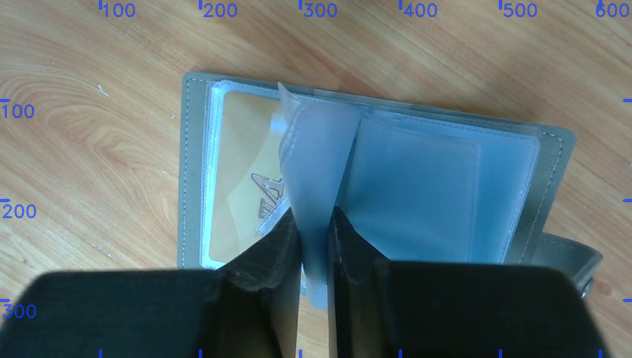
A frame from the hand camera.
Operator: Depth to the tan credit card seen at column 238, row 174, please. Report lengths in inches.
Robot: about 6.0 inches
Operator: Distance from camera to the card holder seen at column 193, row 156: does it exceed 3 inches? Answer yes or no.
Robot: yes
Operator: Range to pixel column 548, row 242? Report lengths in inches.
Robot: about 5.6 inches
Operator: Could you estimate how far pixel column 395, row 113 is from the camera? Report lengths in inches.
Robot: about 5.3 inches
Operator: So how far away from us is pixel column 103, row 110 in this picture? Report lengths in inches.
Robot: about 6.2 inches
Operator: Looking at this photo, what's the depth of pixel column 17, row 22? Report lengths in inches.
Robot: about 6.0 inches
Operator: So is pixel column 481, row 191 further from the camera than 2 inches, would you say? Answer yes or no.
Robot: yes
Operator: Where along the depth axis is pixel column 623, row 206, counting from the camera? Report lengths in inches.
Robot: about 5.4 inches
